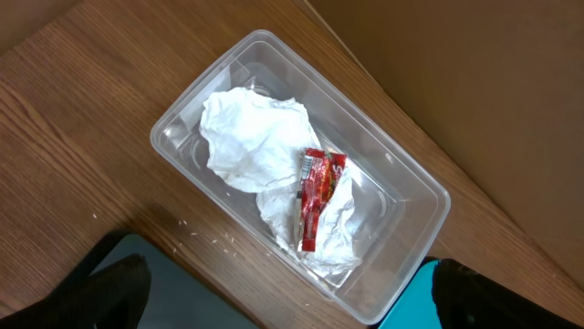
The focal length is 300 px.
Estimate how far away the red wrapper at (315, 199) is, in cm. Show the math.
Actual span ≈ 13.2 cm
Endpoints: (306, 250), (325, 152)
Apparent span = √((325 - 306)² + (250 - 152)²) = 100 px
Depth = focal length × actual span / apparent span = 300 × 13.2 / 100 = 39.6 cm
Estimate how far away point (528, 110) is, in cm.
34.6
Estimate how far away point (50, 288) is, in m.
0.346
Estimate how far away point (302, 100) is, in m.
0.428
